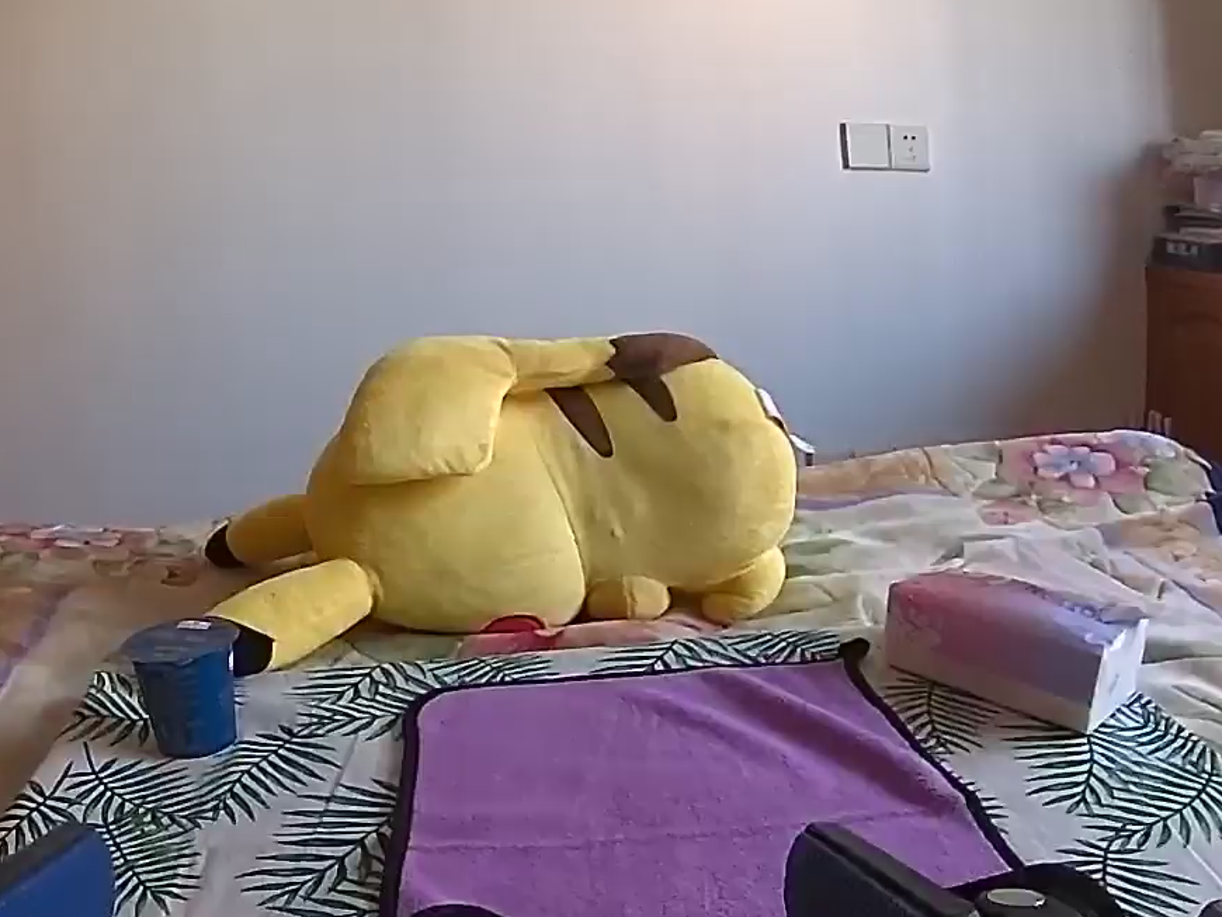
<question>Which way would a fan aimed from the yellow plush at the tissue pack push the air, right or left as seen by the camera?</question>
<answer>Right</answer>
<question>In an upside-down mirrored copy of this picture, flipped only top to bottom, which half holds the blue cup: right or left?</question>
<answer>Left</answer>
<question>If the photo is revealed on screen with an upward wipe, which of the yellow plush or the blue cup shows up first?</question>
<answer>The blue cup</answer>
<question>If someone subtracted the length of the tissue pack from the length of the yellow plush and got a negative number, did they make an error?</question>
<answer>Yes</answer>
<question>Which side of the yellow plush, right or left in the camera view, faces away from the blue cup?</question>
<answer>Right</answer>
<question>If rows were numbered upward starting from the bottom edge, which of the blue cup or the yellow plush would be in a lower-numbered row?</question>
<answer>The blue cup</answer>
